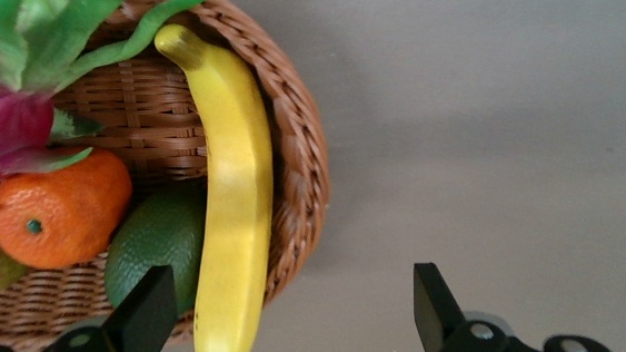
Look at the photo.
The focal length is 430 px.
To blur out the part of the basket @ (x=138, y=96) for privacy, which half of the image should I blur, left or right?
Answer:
left
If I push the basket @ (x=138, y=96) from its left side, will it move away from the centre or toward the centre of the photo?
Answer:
toward the centre
